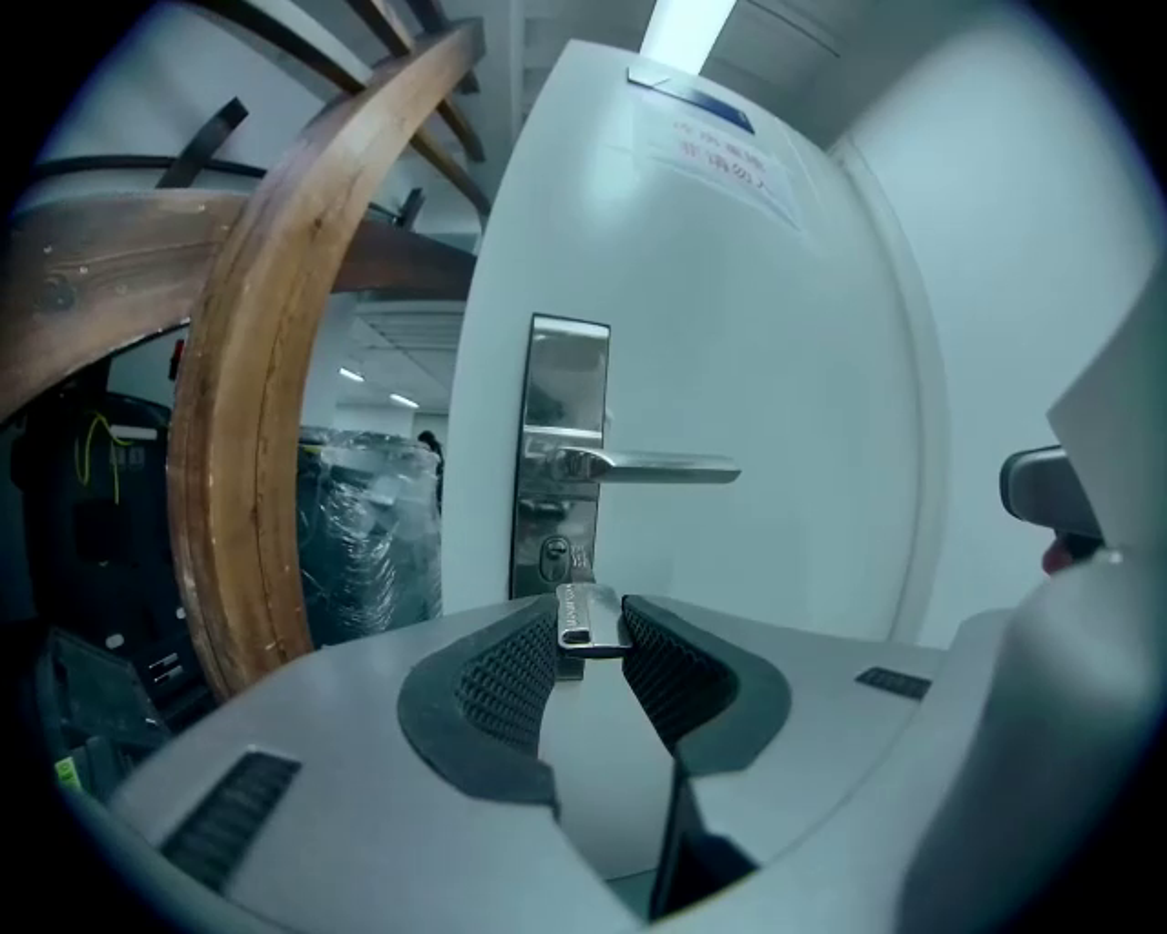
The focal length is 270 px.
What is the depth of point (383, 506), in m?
0.718
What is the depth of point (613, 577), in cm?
22.7
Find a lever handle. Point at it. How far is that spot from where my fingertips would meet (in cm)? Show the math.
Where the fingertips would meet: at (605, 591), depth ≈ 11.0 cm
Lever handle: at (613, 471), depth ≈ 15.7 cm
Ahead = object depth − fingertip depth = 15.7 − 11.0 = 4.7 cm
Right of the fingertips ≈ 0.8 cm
Down from the fingertips ≈ -4.9 cm
Distance = √(ahead² + right² + down²) = √(4.7² + 0.8² + (-4.9)²) = 6.8 cm
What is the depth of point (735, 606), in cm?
25.5
